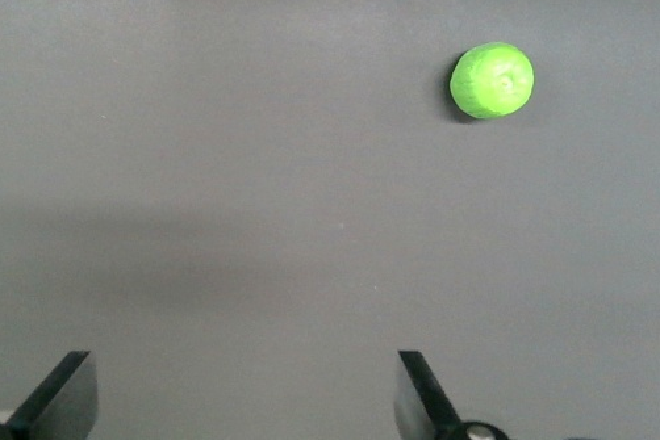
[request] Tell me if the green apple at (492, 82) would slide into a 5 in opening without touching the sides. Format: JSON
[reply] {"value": true}
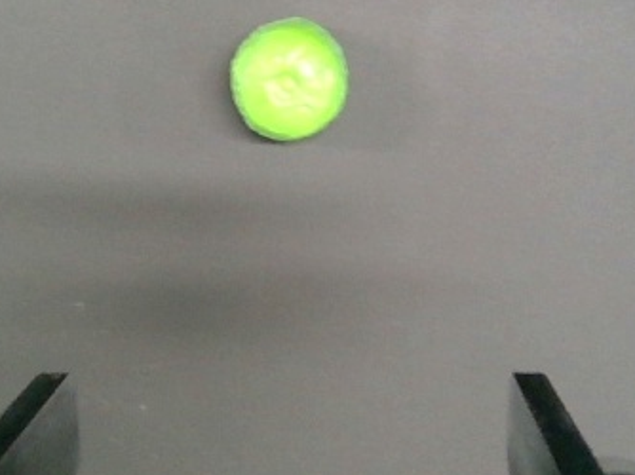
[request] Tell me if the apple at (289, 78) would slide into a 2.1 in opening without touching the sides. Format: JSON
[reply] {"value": false}
